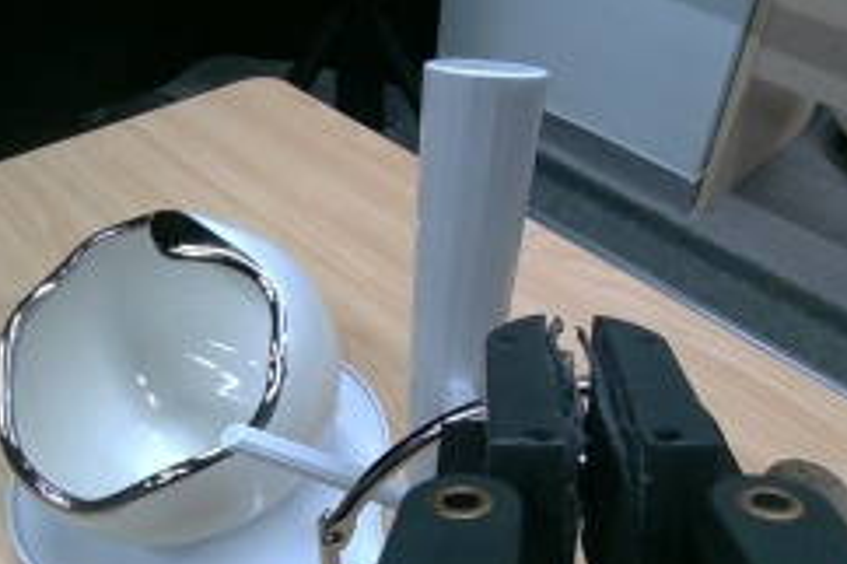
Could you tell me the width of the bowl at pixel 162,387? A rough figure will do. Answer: 12 centimeters
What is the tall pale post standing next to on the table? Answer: A white container with a silver rim
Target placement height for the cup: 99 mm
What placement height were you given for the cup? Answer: The placement height I was given for the cup is 99 mm.
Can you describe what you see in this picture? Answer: My dark gripper is in front of a wooden table that holds a white, wavy-rimmed bowl-like container with a silver edge, beside an upright pale post with a thin peg sticking out of it.
